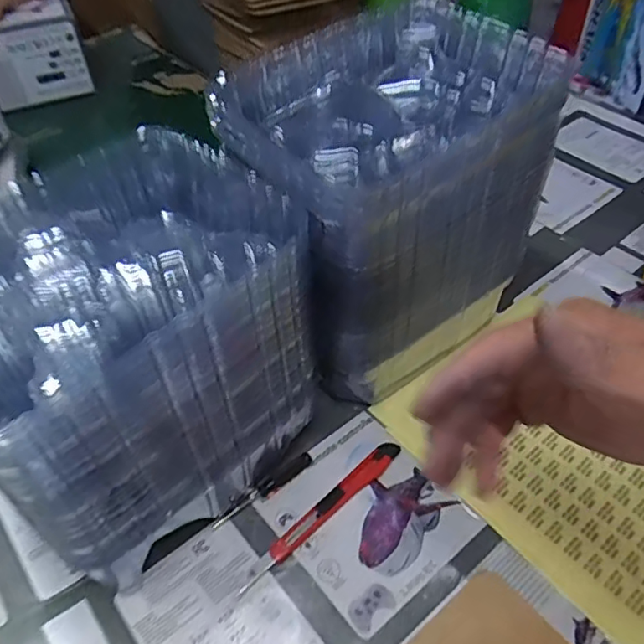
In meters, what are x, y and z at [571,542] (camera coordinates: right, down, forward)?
(0.171, 0.151, 0.391)

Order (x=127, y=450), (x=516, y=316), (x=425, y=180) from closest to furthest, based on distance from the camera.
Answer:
(x=127, y=450), (x=425, y=180), (x=516, y=316)

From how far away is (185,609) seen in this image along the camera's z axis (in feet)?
1.222

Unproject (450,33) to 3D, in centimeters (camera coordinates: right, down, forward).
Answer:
(9.7, -21.8, 44.3)

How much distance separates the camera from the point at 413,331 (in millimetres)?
432

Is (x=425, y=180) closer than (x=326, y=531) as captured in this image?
Yes

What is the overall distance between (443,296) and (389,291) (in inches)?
2.74

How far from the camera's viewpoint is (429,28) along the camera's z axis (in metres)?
0.449

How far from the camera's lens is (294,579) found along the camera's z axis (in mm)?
381

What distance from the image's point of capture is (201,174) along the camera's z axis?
0.387m

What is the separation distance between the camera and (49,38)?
830mm

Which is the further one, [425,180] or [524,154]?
[524,154]

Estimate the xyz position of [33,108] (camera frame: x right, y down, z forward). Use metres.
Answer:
(-0.436, -0.322, 0.872)

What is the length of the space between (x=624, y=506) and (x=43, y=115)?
91.3 centimetres

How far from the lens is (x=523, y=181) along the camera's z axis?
403 millimetres

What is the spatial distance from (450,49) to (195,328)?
12.45 inches

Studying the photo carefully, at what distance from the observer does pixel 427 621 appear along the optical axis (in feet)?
1.169

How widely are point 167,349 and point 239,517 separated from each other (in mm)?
194

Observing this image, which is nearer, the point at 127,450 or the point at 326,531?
the point at 127,450

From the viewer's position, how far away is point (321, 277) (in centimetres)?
35.3

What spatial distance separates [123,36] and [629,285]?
3.015ft

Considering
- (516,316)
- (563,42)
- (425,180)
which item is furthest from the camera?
(563,42)

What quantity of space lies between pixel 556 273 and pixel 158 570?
45.8 centimetres
